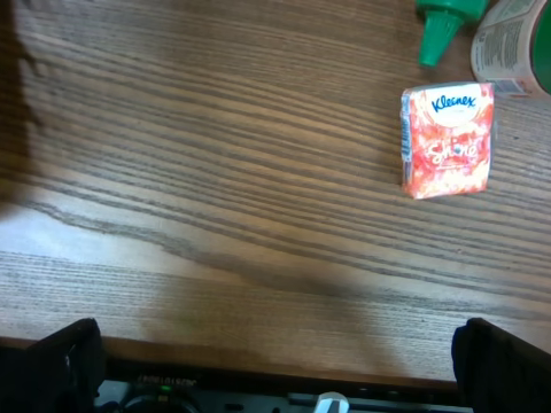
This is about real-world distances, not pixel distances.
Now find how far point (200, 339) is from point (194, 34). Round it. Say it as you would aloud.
twenty-three centimetres
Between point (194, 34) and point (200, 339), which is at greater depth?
point (200, 339)
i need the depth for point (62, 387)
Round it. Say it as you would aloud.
eight centimetres
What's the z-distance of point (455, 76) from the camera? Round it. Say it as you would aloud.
twenty-six centimetres
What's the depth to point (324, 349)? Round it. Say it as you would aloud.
thirty-two centimetres
